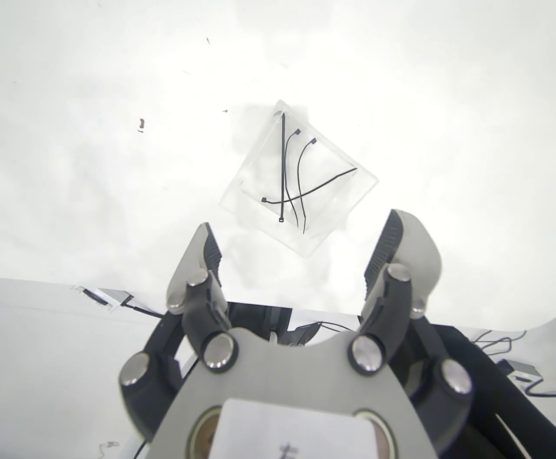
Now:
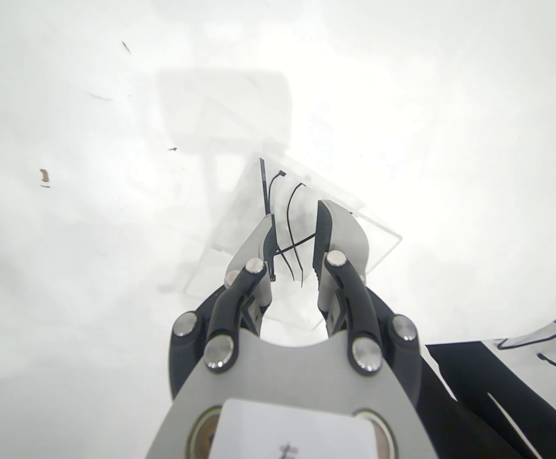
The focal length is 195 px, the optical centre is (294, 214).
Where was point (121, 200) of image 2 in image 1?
[185, 145]
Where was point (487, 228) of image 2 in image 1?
[468, 198]
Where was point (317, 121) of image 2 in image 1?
[323, 94]
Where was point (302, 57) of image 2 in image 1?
[316, 48]
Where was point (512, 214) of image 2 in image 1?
[491, 186]
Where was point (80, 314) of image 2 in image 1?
[139, 236]
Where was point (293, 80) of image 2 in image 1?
[308, 63]
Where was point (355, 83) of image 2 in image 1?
[352, 66]
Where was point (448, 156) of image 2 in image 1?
[427, 128]
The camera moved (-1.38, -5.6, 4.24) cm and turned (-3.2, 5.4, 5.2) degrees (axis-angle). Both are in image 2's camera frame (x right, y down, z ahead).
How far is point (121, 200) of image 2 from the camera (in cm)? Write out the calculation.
Same point in image 1: (185, 145)
Lens distortion: small
Corrected for the turn = (185, 145) rotated by (3.2, -5.4, -5.2) degrees = (150, 140)
Parallax in y = 140 - 200 = -60 px
Pixels from centre = 140 - 214 = -74 px
Depth = (focal length × move down - pixels from centre × move ahead) / parallax = (195 × (-5.6) - (-74) × 4.24) / (-60) = (-1092 - (-313.76)) / (-60) = -778.24 / (-60) = 13.0 cm
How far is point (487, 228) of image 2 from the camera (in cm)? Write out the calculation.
Same point in image 1: (468, 198)
Lens distortion: small
Corrected for the turn = (468, 198) rotated by (3.2, -5.4, -5.2) degrees = (436, 175)
Parallax in y = 175 - 228 = -53 px
Pixels from centre = 175 - 214 = -39 px
Depth = (focal length × move down - pixels from centre × move ahead) / parallax = (195 × (-5.6) - (-39) × 4.24) / (-53) = (-1092 - (-165.36)) / (-53) = -926.64 / (-53) = 17.5 cm
